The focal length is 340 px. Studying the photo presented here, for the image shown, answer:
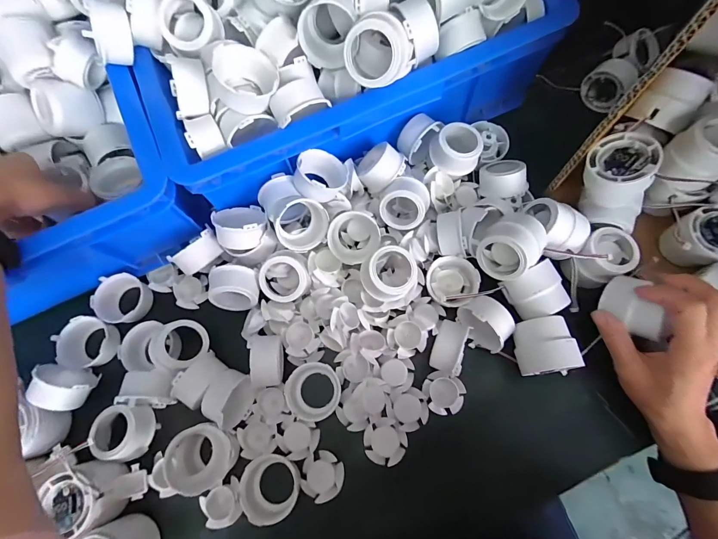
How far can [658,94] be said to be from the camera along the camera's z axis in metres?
0.33

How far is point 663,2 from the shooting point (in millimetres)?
379

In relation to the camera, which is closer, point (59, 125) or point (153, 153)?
point (153, 153)

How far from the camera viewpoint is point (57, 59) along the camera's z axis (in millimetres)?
353

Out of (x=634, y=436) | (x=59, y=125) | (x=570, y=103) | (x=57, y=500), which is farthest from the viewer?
(x=570, y=103)

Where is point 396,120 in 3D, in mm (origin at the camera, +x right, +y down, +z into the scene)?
(43, -168, 387)

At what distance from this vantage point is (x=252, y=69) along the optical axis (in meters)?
0.31

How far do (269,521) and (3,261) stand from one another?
0.993ft

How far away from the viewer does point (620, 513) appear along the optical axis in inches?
37.66

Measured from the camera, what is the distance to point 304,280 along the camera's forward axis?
0.35 metres

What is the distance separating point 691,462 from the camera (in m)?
0.30

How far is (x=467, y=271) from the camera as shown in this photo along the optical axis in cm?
37.1

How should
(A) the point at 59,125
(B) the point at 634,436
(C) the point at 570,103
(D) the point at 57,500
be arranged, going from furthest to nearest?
(C) the point at 570,103
(A) the point at 59,125
(B) the point at 634,436
(D) the point at 57,500

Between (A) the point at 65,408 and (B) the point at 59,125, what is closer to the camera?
(A) the point at 65,408

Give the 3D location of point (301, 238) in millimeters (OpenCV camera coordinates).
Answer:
(-62, -33, 365)

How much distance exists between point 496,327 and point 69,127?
501 millimetres

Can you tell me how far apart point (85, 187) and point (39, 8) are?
0.20m

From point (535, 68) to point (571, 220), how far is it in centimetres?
18.4

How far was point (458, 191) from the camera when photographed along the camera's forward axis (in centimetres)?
39.6

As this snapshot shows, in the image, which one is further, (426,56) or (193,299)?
(193,299)

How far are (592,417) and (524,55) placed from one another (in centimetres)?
37.5

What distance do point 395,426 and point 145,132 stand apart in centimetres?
36.6

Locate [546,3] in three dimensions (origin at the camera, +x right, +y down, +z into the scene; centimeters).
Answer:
(18.5, -26.3, 33.9)
